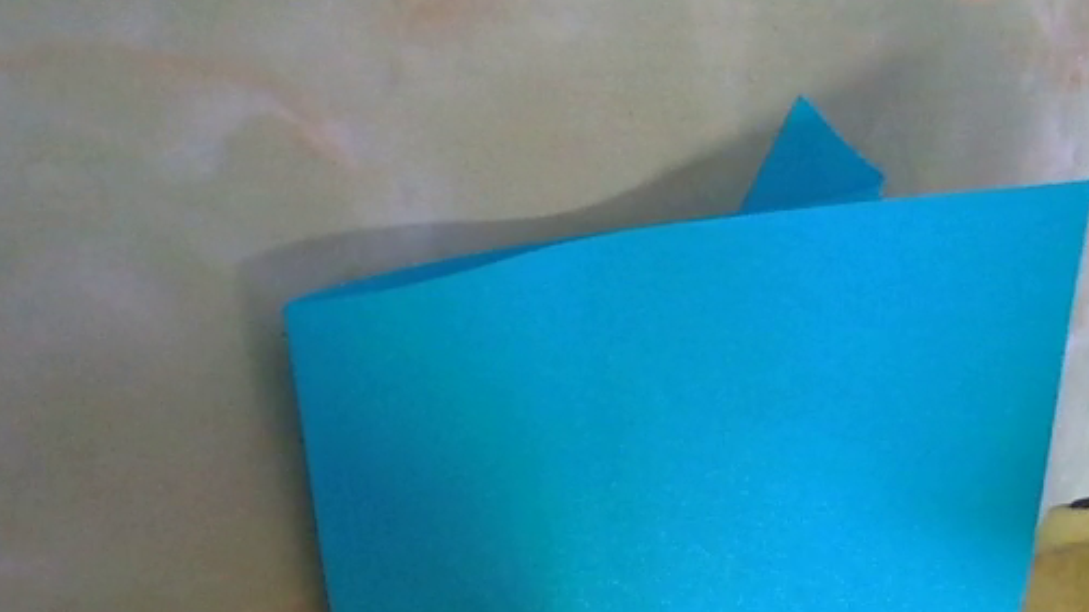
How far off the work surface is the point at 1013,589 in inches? 0.9
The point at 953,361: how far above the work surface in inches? 0.6
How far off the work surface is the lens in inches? 2.4
